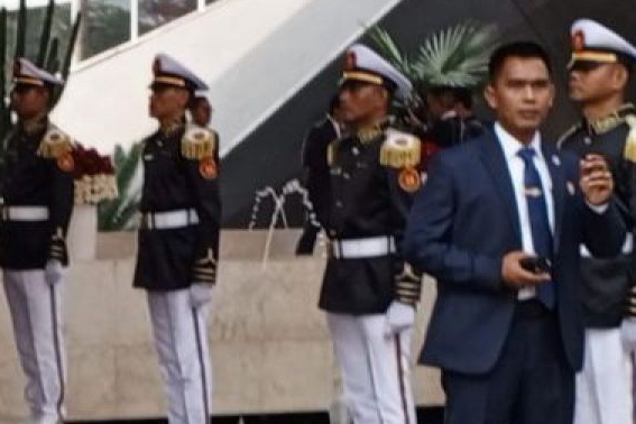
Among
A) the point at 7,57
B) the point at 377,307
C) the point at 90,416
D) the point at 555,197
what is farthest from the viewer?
the point at 7,57

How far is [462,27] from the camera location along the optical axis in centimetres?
1998

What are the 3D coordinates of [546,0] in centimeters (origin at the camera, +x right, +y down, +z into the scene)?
(200, -185, 2037)

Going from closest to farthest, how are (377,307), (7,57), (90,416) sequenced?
(377,307), (90,416), (7,57)

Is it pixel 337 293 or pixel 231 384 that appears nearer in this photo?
pixel 337 293

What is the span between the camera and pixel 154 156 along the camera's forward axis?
11375 mm

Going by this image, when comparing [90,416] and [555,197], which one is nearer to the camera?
[555,197]

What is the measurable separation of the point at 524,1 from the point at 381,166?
10723mm

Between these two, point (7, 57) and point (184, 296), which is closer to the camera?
point (184, 296)

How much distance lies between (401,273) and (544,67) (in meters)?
2.57

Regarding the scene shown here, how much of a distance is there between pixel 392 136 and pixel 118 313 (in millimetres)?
5699

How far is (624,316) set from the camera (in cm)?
874

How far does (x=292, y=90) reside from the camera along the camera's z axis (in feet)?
64.3

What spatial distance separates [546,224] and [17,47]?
48.8ft

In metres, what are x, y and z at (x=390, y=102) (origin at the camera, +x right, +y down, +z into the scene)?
(0.31, -0.47, 9.98)

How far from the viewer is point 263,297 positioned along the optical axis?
15322mm

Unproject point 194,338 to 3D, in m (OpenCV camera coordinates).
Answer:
(-0.62, 0.63, 11.51)

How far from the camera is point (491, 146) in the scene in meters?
7.49

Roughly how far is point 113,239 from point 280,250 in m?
1.71

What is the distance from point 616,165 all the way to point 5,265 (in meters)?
4.95

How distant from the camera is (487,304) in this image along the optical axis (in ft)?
24.2

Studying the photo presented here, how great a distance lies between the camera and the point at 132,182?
1986 cm

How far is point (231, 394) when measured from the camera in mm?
15198
